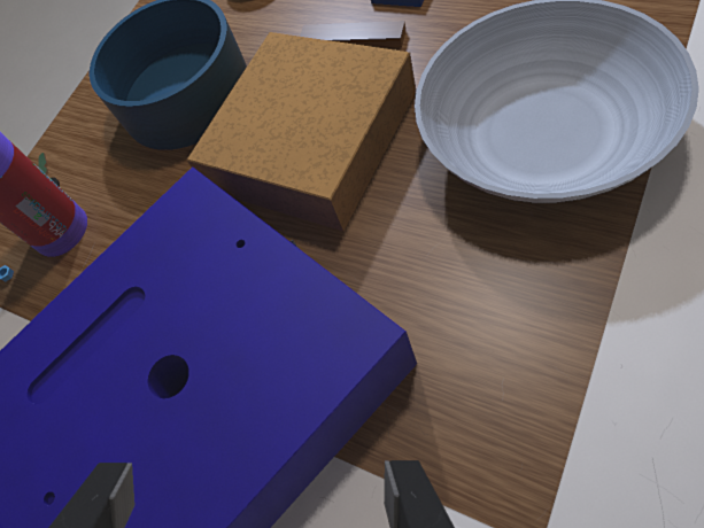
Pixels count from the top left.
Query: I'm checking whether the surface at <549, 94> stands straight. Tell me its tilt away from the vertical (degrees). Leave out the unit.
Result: 89
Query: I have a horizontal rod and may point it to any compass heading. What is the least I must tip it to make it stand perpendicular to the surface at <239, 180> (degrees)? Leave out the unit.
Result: 1
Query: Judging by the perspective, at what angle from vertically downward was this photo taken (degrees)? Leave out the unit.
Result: 31
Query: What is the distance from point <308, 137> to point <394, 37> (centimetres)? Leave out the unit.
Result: 11.7
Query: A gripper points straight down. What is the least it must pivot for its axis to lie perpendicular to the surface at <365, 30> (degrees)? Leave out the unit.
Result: 0
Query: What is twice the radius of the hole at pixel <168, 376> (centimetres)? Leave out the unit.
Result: 2.3
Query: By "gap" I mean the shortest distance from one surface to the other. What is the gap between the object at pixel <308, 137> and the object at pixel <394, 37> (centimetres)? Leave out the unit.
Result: 2.0
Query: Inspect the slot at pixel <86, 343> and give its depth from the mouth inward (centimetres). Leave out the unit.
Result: 0.4
